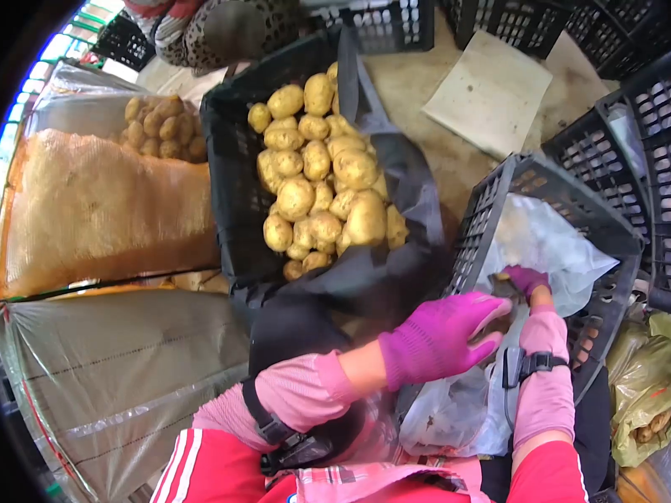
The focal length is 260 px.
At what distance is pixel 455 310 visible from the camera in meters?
0.23

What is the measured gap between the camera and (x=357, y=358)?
24.6 centimetres

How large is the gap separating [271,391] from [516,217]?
0.49 metres

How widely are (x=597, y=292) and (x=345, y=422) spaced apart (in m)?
0.63

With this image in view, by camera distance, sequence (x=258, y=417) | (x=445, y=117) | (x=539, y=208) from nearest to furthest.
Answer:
(x=258, y=417)
(x=539, y=208)
(x=445, y=117)

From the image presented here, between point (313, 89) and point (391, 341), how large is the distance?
20.50 inches

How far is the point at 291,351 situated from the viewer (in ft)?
0.95

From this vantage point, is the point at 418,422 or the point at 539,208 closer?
the point at 418,422

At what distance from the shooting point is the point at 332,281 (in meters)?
0.37

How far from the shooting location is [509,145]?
0.50 meters

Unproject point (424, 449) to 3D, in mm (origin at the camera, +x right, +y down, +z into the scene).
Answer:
(144, 348, 333)

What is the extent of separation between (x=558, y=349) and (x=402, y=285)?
0.28m

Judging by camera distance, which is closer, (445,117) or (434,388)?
(434,388)

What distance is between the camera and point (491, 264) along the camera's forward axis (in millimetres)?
426

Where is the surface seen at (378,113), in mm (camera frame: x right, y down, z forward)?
(58, -211, 348)

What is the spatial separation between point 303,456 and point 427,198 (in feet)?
1.18

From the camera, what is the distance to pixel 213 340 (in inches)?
15.81

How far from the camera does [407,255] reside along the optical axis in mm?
330

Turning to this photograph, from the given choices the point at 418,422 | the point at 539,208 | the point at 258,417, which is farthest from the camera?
the point at 539,208

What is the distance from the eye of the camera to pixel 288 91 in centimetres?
49.8

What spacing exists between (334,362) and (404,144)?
30.2 cm

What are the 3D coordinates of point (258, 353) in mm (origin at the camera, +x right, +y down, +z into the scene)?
(-103, 128, 304)
